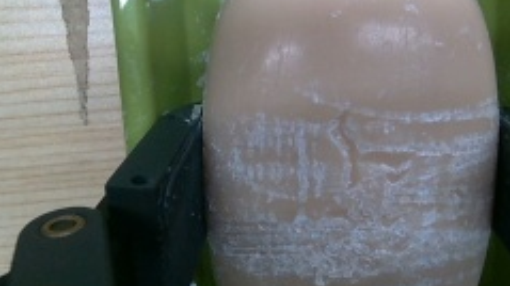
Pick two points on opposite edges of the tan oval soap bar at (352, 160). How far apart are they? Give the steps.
Actual span ≈ 5.3 cm
Opposite edges: (205, 160), (493, 160)
Apparent span = 493 - 205 = 288 px
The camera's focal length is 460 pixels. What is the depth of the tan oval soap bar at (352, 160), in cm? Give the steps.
Distance from the camera = focal length · actual span / apparent span = 460 · 5.3 / 288 = 8.5 cm
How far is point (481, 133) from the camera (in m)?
0.083
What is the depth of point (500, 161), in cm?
8.7
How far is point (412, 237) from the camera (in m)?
0.082
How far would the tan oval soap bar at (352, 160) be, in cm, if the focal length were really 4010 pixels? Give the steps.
Distance from the camera = focal length · actual span / apparent span = 4010 · 5.3 / 288 = 73.8 cm
